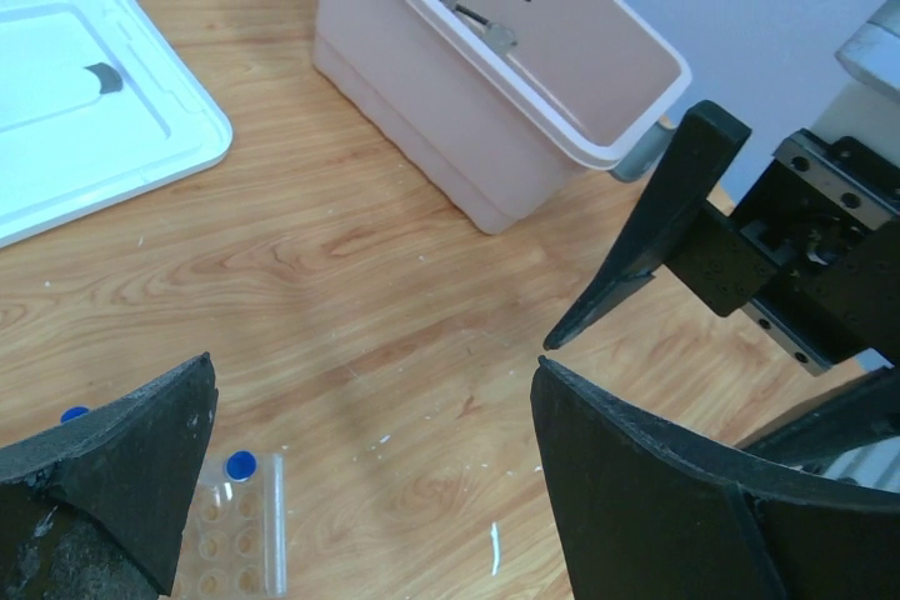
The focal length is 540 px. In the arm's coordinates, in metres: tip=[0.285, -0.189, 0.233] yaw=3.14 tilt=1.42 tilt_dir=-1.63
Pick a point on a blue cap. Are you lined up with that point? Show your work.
Blue cap: at (243, 461)
Where the gripper would land if it went straight down: (251, 501)
Gap right in the image: about -0.017 m
Gap up in the image: about 0.003 m
Image right, in the arm's axes = (cos(yaw), sin(yaw)) = (cos(3.14), sin(3.14)) = (-1.000, 0.002)
Image up, in the arm's axes = (-sin(yaw), cos(yaw)) = (-0.002, -1.000)
Move = gap right * image right + gap up * image up = -0.017 * (-1.000, 0.002) + 0.003 * (-0.002, -1.000) = (0.017, -0.003) m
Goal = tip + move = (0.285, -0.189) + (0.017, -0.003) = (0.302, -0.192) m
Distance to move = sqrt(0.017^2 + (-0.003)^2) = 0.017 m
Lined up (within 0.02 m)? 0.017 < 0.02, so yes
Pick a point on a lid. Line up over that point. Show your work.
Lid: at (29, 111)
Where the gripper would land if it went straight down: (251, 501)
Gap right in the image: about -0.190 m
Gap up in the image: about 0.251 m
Image right, in the arm's axes = (cos(yaw), sin(yaw)) = (cos(3.14), sin(3.14)) = (-1.000, 0.002)
Image up, in the arm's axes = (-sin(yaw), cos(yaw)) = (-0.002, -1.000)
Move = gap right * image right + gap up * image up = -0.190 * (-1.000, 0.002) + 0.251 * (-0.002, -1.000) = (0.189, -0.251) m
Goal = tip + move = (0.285, -0.189) + (0.189, -0.251) = (0.474, -0.440) m
Distance to move = sqrt(0.189^2 + (-0.251)^2) = 0.314 m
Lined up before the move (within 0.02 m)? 0.314 >= 0.02, so no
